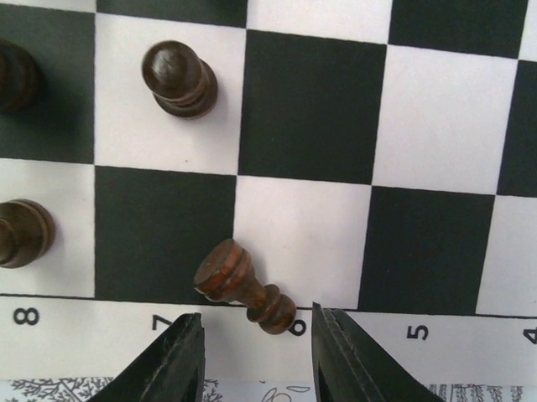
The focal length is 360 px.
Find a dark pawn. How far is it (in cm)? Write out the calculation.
Pixel: (243, 285)
Edges: (206, 258), (289, 326)
Size in the image = sqrt((289 - 206)^2 + (326 - 258)^2) = 107 px
Physical size ≈ 2.8 cm
Depth = focal length * physical size / size in the image = 360 * 2.8 / 107 = 9.4 cm
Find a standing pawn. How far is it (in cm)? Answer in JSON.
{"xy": [179, 79], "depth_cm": 6.7}
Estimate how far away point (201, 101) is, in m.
0.084
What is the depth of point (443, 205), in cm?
10.2
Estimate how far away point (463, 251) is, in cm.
10.5
